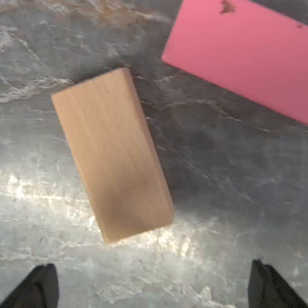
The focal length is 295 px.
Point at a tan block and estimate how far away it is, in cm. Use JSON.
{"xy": [112, 153], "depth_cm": 11.2}
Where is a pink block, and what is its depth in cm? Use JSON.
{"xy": [259, 51], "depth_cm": 10.1}
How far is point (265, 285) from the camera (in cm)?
8.8
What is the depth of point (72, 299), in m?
0.139
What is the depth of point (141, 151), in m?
0.110
